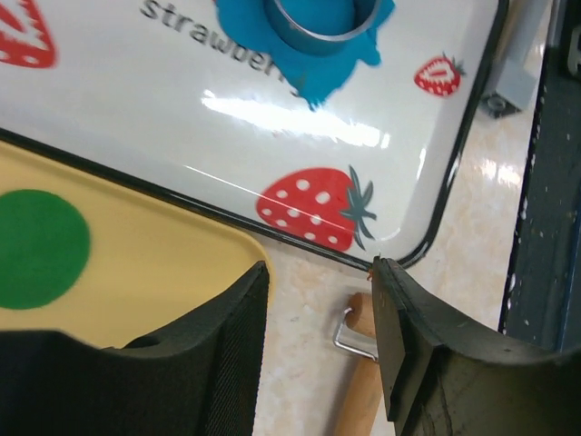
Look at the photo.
Input: If this image were a map with north pointing up, which of the wooden rolling pin or the green disc would lie further north?
Output: the green disc
Input: To get the green disc out of the picture by the longest sideways route, do I slide it right or left?
Output: right
Input: As the camera sees it, on which side, right or left, is the wooden rolling pin free to be touched without a sideways swipe also catching the green disc?
Output: right
